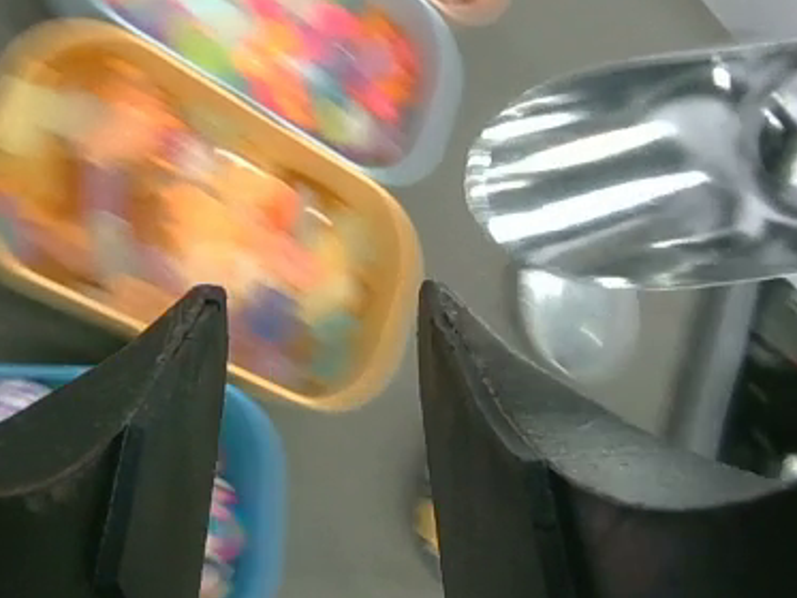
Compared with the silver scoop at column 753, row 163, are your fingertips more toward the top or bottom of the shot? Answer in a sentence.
The fingertips are closer to the bottom edge than the silver scoop at column 753, row 163.
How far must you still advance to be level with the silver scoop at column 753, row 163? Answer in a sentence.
Looking down the gripper's axis, the fingertips are behind the silver scoop at column 753, row 163 by 6.0 centimetres.
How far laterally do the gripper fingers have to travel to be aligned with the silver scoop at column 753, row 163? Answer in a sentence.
The TCP must translate sideways to align with the silver scoop at column 753, row 163, by 10.8 centimetres to the right.
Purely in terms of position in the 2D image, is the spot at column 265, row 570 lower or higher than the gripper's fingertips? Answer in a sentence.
The spot at column 265, row 570 is lower in the 2D image.
